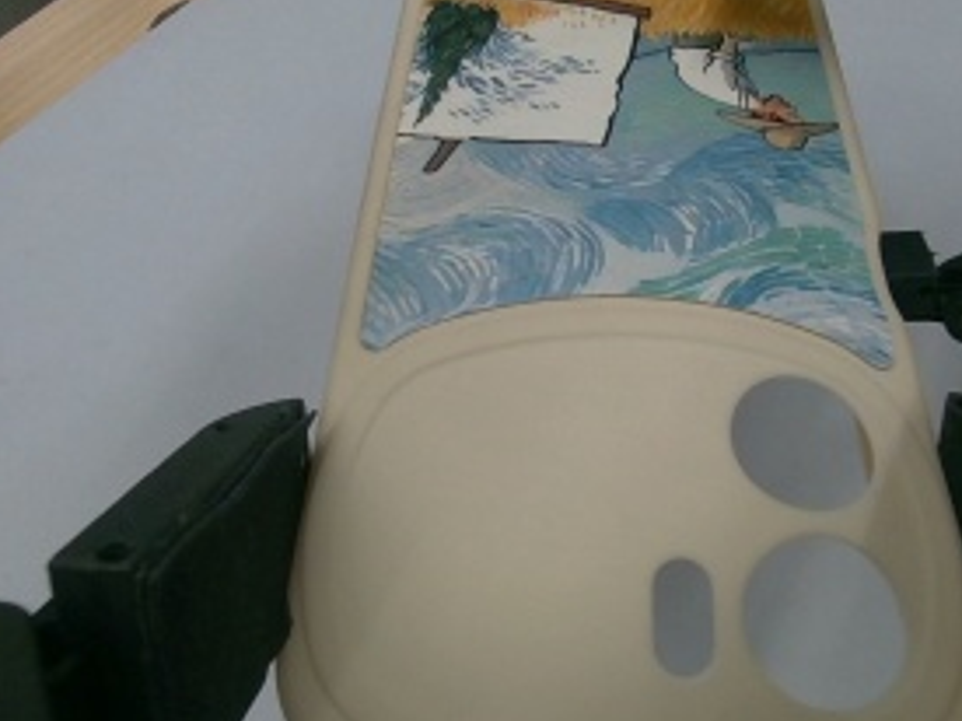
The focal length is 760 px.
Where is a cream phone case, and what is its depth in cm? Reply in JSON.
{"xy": [617, 278], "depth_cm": 9.2}
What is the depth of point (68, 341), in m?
0.271
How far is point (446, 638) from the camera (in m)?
0.078
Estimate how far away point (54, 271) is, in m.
0.287
